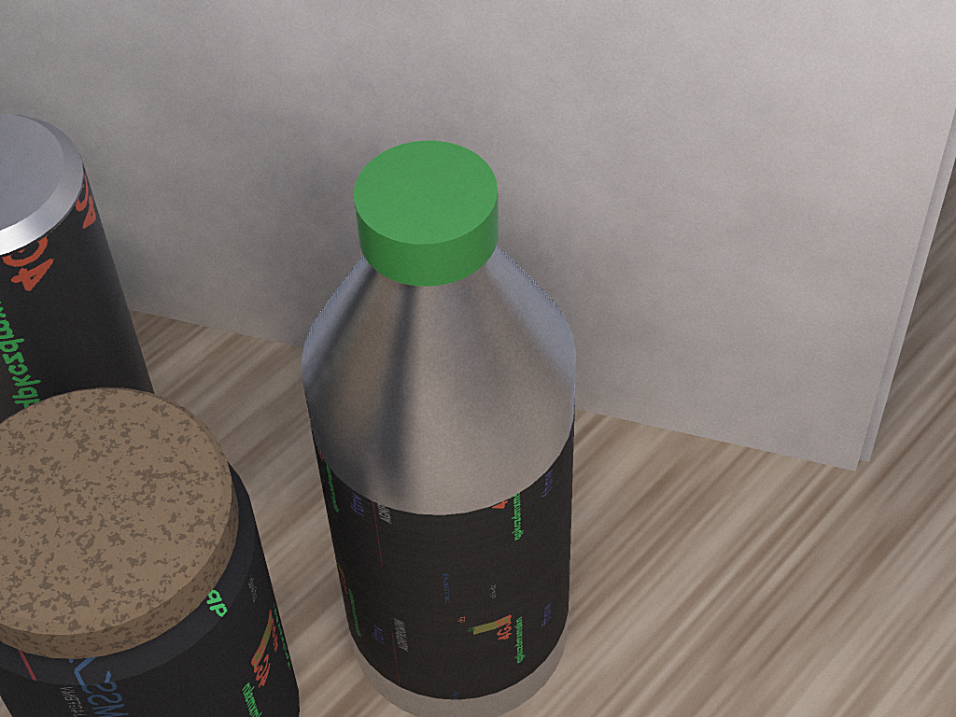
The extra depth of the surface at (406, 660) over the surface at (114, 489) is 0.064 m.
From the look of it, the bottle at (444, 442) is 0.356 m from the camera.
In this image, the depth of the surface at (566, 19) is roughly 0.401 m.
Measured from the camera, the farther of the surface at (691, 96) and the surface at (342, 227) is the surface at (342, 227).
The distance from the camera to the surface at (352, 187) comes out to 0.474 m.
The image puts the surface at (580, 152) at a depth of 0.435 m.
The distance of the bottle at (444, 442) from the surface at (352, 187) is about 0.140 m.
